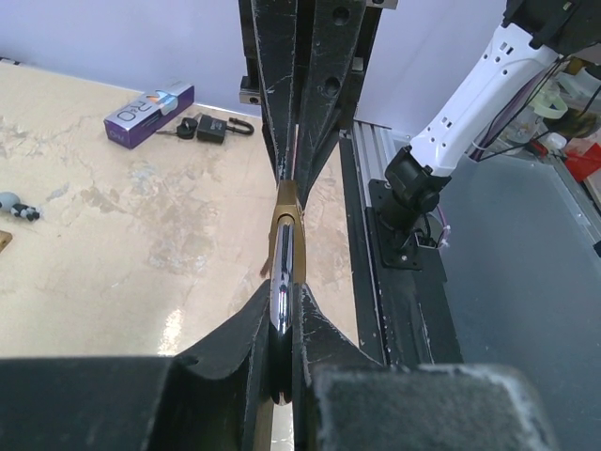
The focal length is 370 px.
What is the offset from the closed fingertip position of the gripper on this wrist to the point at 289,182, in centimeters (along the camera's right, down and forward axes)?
(-0.1, -4.8, 4.2)

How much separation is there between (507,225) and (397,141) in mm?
291

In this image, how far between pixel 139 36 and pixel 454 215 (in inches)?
27.16

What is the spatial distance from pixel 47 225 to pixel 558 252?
88.0cm

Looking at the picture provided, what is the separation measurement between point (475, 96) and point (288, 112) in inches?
14.01

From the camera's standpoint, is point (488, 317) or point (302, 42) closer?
point (302, 42)

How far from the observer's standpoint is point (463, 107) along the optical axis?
0.469 m

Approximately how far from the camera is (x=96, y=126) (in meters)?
0.624

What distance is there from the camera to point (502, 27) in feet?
1.388

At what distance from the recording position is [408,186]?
1.787 ft

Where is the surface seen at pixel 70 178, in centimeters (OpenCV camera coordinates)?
(-35.2, -7.4, 54.1)

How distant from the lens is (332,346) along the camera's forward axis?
0.082 meters

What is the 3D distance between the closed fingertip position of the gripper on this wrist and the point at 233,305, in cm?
35.4

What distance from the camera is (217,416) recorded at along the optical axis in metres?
0.049

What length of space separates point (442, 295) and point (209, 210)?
38.9 cm

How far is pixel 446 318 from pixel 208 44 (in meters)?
0.644

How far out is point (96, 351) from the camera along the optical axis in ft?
1.329

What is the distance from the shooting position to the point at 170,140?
647 mm

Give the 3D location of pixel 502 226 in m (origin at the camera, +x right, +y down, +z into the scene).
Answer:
(0.391, -0.003, 0.724)

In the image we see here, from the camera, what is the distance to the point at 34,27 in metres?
0.675

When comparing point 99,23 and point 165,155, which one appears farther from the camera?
point 99,23

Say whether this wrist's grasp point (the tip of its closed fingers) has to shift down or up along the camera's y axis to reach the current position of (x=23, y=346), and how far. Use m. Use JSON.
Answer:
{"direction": "down", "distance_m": 0.102}

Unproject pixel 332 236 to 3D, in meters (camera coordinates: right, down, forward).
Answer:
(0.043, 0.013, 0.605)

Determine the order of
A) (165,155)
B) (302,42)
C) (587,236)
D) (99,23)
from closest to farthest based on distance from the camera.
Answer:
1. (302,42)
2. (165,155)
3. (99,23)
4. (587,236)

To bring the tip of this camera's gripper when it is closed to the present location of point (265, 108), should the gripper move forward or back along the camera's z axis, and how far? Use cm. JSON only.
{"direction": "forward", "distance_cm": 5.2}

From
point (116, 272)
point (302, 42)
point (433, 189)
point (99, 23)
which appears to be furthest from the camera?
point (99, 23)
